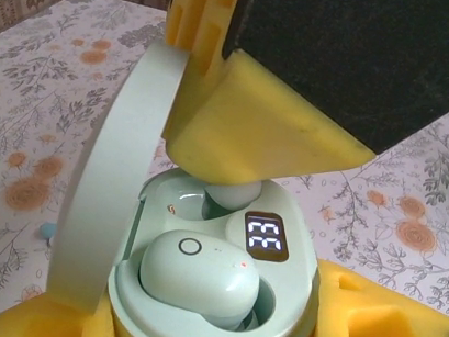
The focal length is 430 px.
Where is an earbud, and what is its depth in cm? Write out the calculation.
Location: (192, 270)
Edge pixels: (145, 251), (256, 298)
Span in the image = √((256 − 145)² + (298 − 251)²) = 121 px
Real span ≈ 2.1 cm
Distance = focal length × real span / span in the image = 430 × 2.1 / 121 = 7.5 cm
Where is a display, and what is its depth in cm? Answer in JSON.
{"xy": [265, 237], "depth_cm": 8.8}
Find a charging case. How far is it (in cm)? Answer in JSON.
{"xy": [116, 212], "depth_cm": 6.0}
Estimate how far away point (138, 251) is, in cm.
8.1
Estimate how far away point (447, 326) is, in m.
0.070
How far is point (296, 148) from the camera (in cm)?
7.8
